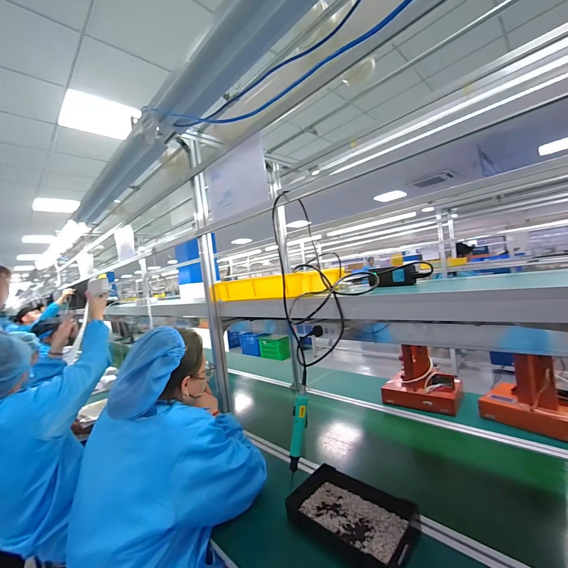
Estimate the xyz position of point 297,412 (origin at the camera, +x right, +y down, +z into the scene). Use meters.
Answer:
(0.038, 0.350, 0.779)

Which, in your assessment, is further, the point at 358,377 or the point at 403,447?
the point at 358,377

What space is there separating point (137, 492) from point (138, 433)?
11.3 centimetres

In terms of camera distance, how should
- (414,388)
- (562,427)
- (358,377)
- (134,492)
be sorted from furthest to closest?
(358,377) > (414,388) > (562,427) > (134,492)

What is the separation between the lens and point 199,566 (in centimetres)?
61.5

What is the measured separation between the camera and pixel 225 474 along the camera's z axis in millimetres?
669

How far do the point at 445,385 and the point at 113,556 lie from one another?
1.105 m

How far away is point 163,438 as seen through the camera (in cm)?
64.5

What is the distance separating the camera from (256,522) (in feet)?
2.366

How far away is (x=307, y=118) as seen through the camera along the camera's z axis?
1250 millimetres

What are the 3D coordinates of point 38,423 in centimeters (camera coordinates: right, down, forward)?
(-73.6, 41.8, 85.5)

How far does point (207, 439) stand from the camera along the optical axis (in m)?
0.667

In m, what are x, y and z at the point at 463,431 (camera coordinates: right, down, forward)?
(0.630, 0.519, 1.001)

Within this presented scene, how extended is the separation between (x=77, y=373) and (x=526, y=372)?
150.7cm

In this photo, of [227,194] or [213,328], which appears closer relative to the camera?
[227,194]

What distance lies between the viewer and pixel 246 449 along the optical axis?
74.3 centimetres

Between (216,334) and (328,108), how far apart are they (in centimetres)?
106.8

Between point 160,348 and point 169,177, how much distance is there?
125.6cm

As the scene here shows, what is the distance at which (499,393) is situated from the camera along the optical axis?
3.432 feet

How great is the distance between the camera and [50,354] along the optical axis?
1216mm

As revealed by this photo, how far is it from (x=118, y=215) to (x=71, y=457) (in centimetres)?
178.7

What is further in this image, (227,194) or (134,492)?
(227,194)

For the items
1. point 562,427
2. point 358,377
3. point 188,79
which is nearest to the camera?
point 188,79
